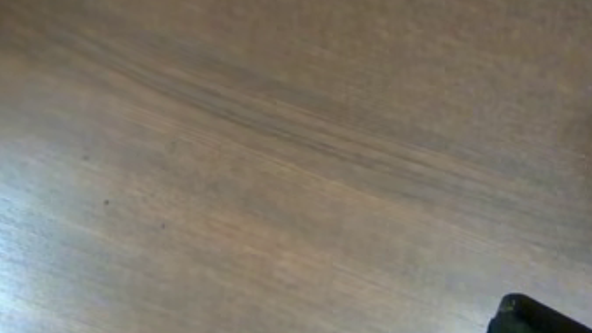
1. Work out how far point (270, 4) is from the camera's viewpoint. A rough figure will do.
335 millimetres.
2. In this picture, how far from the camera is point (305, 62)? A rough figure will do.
343 millimetres.
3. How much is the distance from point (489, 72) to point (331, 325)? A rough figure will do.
188 millimetres.
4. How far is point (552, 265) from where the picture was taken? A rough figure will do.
372 millimetres.
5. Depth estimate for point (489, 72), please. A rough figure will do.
342 millimetres.
